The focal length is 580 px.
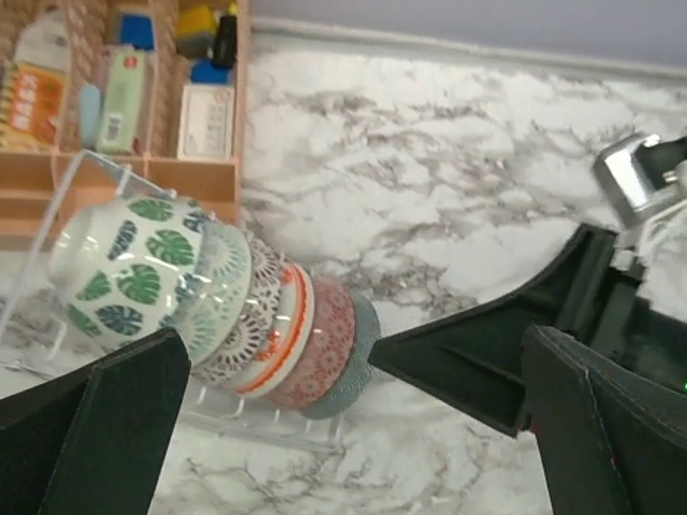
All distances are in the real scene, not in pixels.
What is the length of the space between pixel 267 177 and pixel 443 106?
0.795ft

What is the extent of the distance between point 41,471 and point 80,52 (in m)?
0.600

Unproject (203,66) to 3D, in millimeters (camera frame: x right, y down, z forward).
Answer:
(-157, -216, 666)

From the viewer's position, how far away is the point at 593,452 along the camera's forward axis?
9.8cm

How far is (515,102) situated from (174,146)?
0.426m

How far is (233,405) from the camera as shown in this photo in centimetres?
56.4

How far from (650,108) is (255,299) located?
649 mm

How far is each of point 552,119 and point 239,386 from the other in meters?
0.539

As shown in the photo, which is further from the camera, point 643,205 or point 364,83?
point 364,83

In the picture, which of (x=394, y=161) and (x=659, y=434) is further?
(x=394, y=161)

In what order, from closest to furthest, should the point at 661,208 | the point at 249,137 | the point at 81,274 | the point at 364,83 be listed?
1. the point at 661,208
2. the point at 81,274
3. the point at 249,137
4. the point at 364,83

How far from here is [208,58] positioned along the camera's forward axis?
2.211ft

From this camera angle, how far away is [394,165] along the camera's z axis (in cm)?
68.2

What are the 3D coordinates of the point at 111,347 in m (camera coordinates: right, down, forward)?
(-0.146, 0.057, 0.370)

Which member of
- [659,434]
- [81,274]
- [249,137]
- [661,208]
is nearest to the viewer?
[659,434]

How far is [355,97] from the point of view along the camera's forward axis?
0.709 m

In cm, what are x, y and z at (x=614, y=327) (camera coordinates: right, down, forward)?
(11.7, 3.0, 24.0)

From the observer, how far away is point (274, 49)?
0.720 meters

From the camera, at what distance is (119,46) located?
658mm

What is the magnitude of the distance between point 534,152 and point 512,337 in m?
0.509

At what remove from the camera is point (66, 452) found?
96mm

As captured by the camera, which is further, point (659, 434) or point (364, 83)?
point (364, 83)

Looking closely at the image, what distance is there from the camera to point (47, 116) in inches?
23.93
